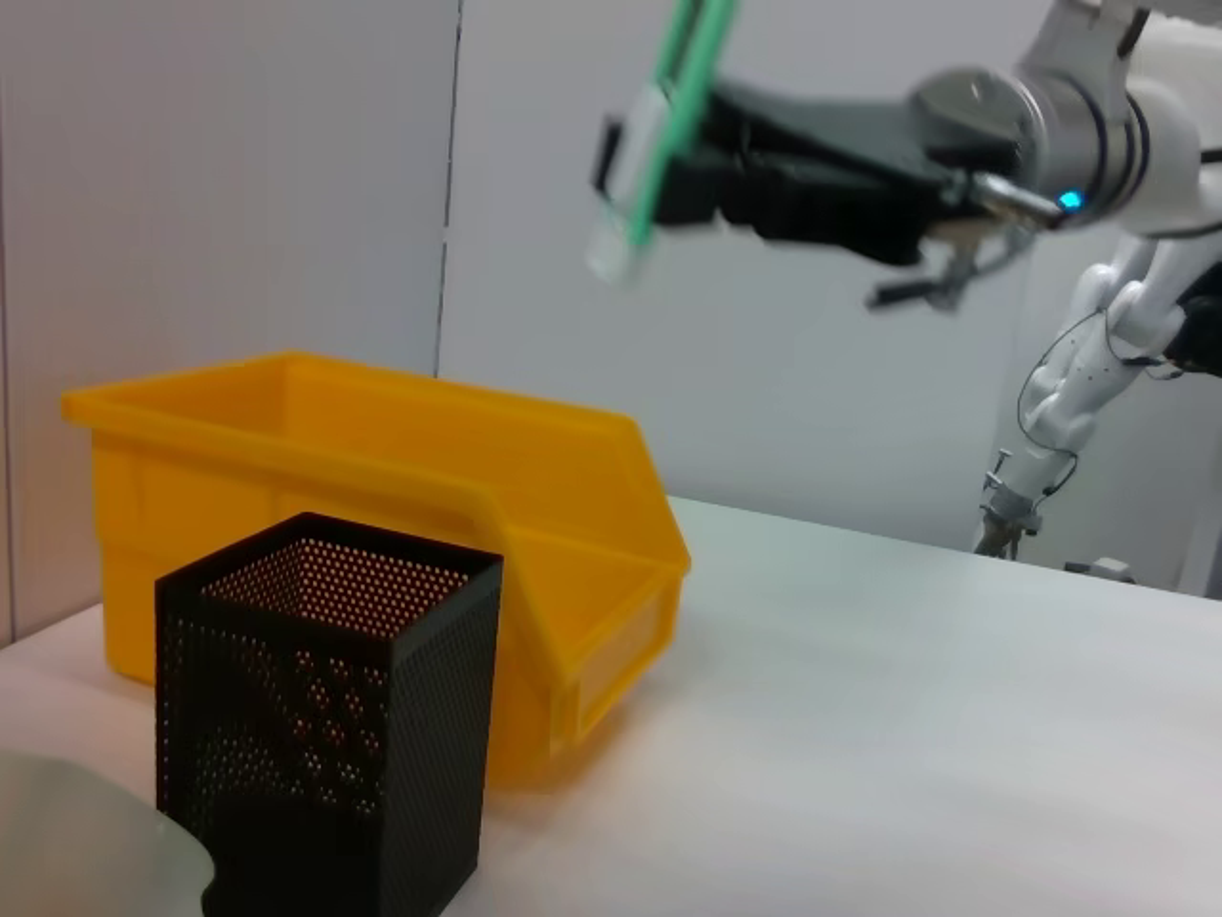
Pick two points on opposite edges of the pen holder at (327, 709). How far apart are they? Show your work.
Physical size ≈ 9.7 cm
Opposite edges: (155, 715), (489, 715)
Size in pixels = 489 − 155 = 334 px
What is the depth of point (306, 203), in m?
0.67
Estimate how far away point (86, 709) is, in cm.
46.0
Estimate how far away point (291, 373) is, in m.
0.56
